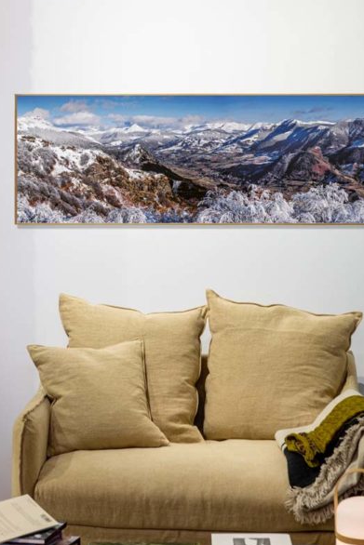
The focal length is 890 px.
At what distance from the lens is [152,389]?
362 cm

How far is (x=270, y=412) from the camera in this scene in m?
3.56

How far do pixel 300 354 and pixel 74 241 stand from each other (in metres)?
1.20

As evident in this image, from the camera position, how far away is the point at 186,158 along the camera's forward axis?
4.07 metres

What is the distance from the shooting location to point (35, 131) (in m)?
4.06

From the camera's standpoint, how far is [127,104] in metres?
4.04

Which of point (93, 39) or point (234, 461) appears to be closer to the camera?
point (234, 461)

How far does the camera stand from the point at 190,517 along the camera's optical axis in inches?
121

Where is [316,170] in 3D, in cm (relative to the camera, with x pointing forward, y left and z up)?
(405, -61, 47)

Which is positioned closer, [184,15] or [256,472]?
[256,472]

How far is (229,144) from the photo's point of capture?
160 inches

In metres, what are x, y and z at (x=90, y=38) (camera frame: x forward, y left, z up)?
(4.02, 0.41, 1.06)

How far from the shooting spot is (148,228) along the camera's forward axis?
4.09 m

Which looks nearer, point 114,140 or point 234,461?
point 234,461

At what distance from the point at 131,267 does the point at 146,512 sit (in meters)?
1.33

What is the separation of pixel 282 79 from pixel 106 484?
1.99m

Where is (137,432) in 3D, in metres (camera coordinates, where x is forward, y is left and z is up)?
(3.41, 0.17, -0.61)

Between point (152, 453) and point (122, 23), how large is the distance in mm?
1938

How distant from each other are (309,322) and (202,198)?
0.81 meters

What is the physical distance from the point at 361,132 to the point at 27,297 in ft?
5.59

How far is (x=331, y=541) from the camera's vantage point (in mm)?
3048
